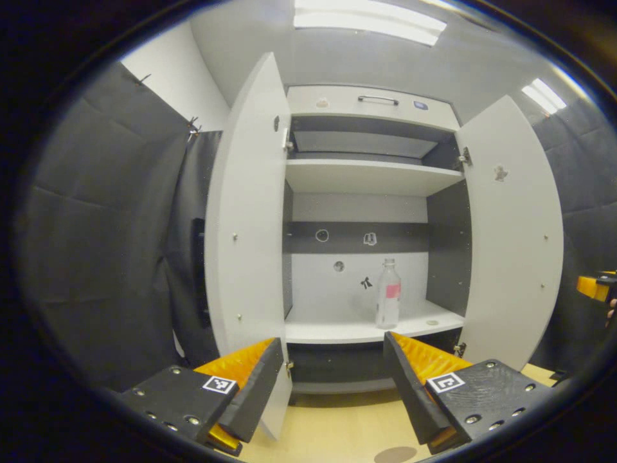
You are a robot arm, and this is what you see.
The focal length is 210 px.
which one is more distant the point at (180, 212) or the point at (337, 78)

The point at (337, 78).

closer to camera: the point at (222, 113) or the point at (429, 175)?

The point at (429, 175).

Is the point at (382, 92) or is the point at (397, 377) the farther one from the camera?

The point at (382, 92).

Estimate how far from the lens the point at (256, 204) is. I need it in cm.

Roughly 28.5 cm.

